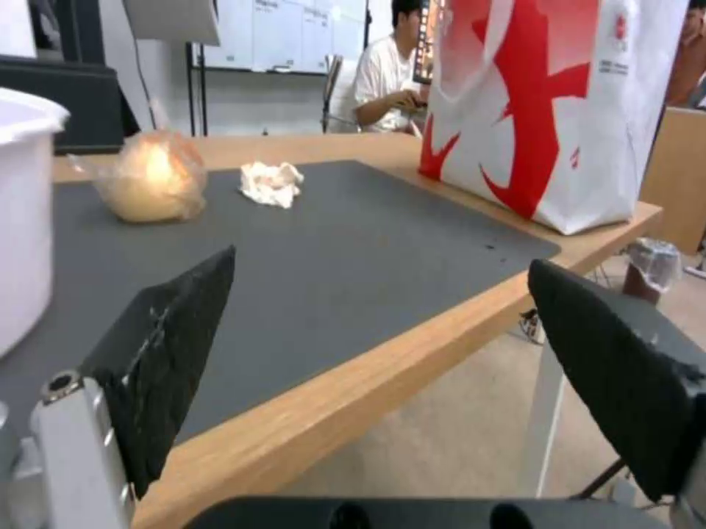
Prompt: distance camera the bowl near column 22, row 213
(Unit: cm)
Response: About 18.0 cm.

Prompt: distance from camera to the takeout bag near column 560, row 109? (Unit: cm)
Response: About 41.6 cm.

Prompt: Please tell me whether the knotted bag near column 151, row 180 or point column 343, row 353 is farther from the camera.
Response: The knotted bag near column 151, row 180.

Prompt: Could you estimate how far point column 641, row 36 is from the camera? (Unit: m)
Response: About 0.429 m.

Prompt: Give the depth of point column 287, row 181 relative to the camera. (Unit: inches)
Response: About 17.8 in.

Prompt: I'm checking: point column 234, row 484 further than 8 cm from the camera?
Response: Yes.

